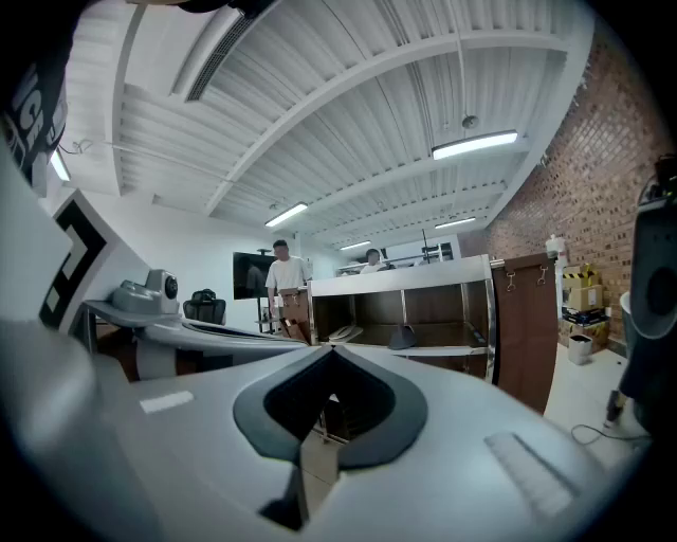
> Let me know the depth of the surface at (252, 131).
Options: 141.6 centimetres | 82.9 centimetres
141.6 centimetres
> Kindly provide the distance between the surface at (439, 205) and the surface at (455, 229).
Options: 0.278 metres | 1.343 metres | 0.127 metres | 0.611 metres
1.343 metres
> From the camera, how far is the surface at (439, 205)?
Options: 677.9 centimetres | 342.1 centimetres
342.1 centimetres
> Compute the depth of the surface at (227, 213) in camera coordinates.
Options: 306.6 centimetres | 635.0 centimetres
306.6 centimetres
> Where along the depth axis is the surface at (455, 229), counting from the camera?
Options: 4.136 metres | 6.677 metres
4.136 metres
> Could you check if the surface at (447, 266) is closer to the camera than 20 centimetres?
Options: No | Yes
No
